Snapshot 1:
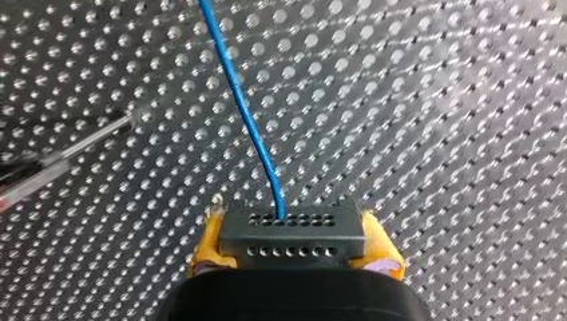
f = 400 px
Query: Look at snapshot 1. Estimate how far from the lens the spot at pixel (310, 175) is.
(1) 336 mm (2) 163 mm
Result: 1
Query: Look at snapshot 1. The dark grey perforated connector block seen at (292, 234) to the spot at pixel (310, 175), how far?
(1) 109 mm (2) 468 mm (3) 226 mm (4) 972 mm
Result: 3
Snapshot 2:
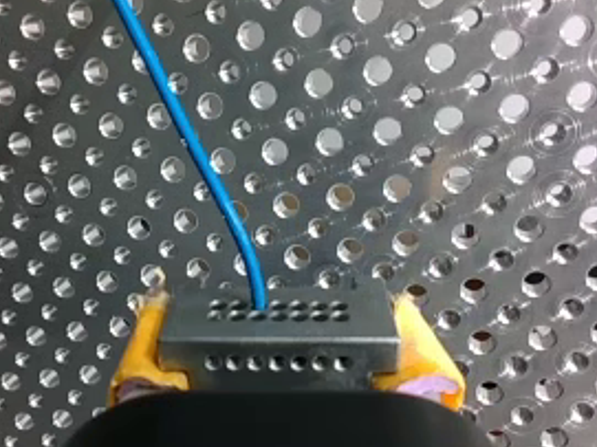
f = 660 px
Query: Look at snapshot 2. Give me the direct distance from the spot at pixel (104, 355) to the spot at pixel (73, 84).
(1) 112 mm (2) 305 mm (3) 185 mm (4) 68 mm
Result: 1
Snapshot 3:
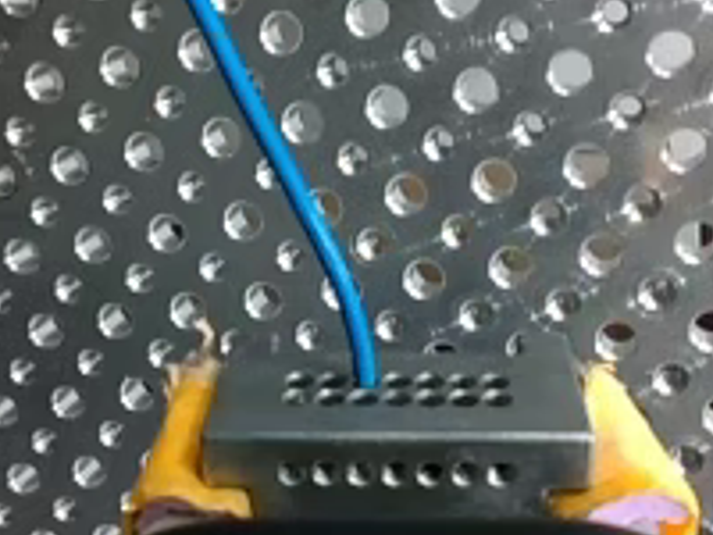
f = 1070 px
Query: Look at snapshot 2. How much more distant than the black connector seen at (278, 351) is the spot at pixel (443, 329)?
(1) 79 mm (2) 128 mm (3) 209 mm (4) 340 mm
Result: 2
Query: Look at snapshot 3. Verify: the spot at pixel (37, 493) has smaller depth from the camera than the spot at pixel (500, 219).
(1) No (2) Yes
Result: 1
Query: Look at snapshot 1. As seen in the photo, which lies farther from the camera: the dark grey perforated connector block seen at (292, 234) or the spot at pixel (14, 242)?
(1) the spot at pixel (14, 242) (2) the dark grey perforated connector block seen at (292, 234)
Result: 1
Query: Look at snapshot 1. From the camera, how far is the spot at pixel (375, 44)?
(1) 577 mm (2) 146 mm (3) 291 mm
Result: 3
